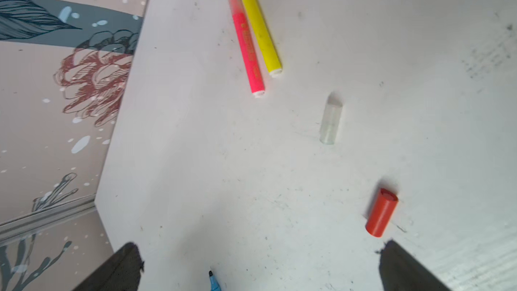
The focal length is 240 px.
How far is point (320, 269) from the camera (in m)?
0.279
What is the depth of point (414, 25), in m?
0.196
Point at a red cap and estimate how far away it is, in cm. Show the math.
Position in the image: (385, 204)
Edge pixels: (372, 235), (390, 192)
Size in the image = √((390 - 372)² + (235 - 192)²) = 47 px
True size ≈ 4.1 cm
Depth = focal length × true size / size in the image = 240 × 4.1 / 47 = 20.9 cm
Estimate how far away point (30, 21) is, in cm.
39.5
